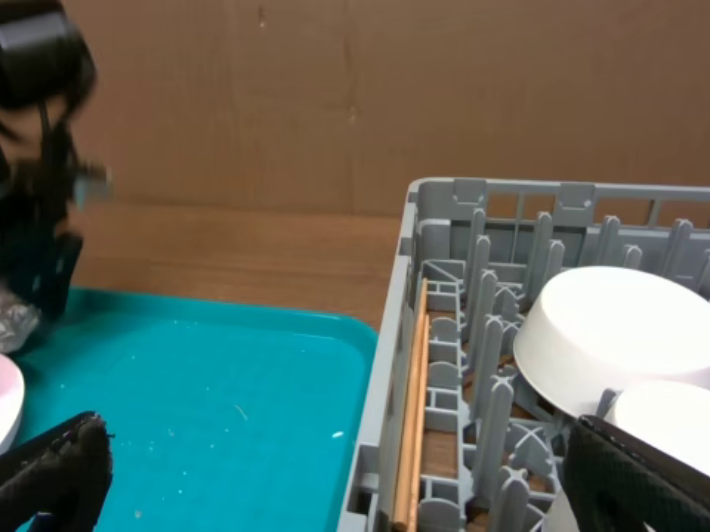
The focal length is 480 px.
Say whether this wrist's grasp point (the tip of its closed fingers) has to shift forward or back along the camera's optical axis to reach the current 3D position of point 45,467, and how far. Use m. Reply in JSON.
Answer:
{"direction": "back", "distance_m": 0.022}

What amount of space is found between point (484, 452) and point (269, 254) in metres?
0.351

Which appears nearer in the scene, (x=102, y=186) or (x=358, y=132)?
(x=102, y=186)

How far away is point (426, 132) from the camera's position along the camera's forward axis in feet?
1.864

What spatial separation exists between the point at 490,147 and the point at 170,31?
404 millimetres

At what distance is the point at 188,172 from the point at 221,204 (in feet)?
0.203

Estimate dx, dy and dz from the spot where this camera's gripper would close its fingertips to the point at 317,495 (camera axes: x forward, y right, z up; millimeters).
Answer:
(181, -18, -98)

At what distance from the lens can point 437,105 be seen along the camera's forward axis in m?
0.551

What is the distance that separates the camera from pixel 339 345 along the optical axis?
0.396 m

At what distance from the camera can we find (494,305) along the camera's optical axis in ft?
1.318

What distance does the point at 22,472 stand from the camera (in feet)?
0.224

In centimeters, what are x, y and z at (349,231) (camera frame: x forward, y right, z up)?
(59.2, -0.7, 4.3)

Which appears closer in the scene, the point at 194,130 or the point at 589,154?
the point at 589,154

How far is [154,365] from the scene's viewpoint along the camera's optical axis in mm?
374

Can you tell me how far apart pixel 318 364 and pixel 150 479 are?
141mm

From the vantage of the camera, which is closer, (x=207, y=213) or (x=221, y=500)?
(x=221, y=500)

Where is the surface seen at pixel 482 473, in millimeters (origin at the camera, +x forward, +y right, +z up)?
(258, 68, -111)

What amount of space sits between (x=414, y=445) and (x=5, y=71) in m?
0.317

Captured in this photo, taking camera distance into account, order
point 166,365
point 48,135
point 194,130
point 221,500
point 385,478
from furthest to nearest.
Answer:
point 194,130, point 166,365, point 48,135, point 221,500, point 385,478

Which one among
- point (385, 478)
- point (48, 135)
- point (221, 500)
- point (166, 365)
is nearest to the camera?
point (385, 478)

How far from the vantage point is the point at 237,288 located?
47.7 centimetres

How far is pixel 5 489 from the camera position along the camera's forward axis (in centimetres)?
6.4

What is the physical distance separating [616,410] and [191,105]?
58.3cm

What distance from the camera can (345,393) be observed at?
347 mm

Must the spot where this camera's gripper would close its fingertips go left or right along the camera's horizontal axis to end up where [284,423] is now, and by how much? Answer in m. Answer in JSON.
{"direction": "left", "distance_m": 0.044}

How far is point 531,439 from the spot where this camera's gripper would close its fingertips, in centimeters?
20.8

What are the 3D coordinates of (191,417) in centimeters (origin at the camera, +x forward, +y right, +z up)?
(32.7, -11.3, -10.5)
